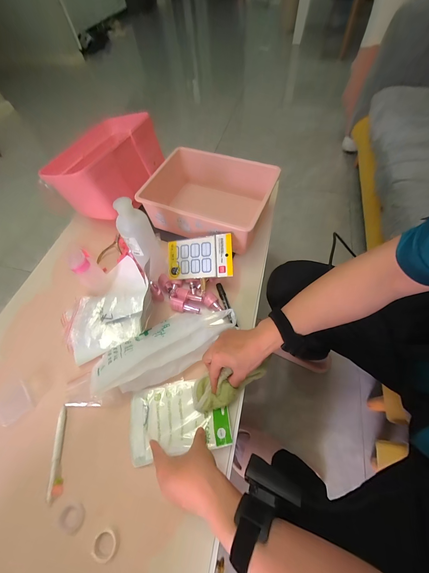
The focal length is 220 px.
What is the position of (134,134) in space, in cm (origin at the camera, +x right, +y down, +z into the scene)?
(-21.5, -40.9, 59.8)

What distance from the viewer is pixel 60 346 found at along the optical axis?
19.54 inches

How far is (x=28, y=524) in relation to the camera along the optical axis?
1.142 ft

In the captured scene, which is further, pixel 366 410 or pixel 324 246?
pixel 324 246

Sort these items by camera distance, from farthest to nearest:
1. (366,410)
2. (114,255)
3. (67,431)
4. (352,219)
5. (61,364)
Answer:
(352,219), (366,410), (114,255), (61,364), (67,431)

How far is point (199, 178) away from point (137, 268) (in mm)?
356

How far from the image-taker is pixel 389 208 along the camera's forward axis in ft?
2.064

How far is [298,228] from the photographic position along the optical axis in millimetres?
1195

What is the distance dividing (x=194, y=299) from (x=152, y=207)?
25.3 centimetres

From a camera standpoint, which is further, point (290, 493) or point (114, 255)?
point (114, 255)

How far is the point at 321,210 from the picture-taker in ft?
4.013

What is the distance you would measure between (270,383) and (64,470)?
0.578 meters

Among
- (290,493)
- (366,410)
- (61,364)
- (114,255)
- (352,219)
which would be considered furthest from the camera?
(352,219)

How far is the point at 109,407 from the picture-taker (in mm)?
426

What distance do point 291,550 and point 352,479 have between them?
57.8 centimetres

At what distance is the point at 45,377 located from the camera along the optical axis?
46.2 centimetres

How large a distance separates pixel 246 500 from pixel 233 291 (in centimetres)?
36.8

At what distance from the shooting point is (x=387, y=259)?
0.301 m

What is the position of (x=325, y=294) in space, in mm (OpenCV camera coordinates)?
(161, 12, 321)

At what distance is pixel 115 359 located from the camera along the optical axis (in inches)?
16.32

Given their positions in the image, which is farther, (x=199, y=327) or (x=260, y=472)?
(x=199, y=327)

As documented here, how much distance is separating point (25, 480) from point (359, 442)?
80.9 cm

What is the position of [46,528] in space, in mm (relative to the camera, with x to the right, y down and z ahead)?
(-262, 376, 346)
